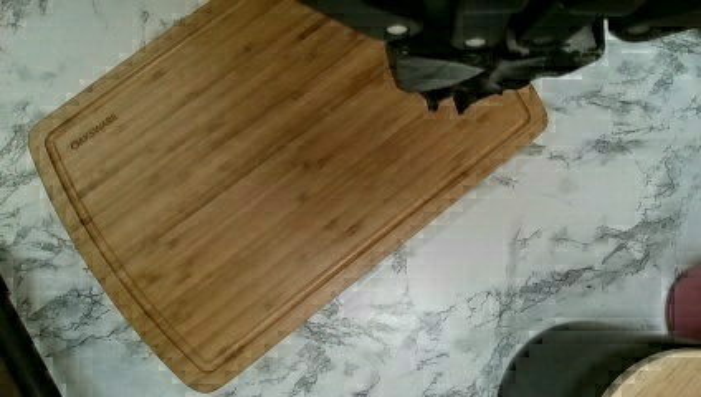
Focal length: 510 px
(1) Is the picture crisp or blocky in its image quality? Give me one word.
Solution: Blocky
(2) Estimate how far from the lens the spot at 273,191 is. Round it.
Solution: ~46 cm
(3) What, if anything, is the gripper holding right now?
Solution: The gripper doesn't appear to be holding anything.
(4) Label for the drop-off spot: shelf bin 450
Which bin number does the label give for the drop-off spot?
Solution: The label gives bin number 450.
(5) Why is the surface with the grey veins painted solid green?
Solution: It isn't green; the veined surface is white with grey marbling.
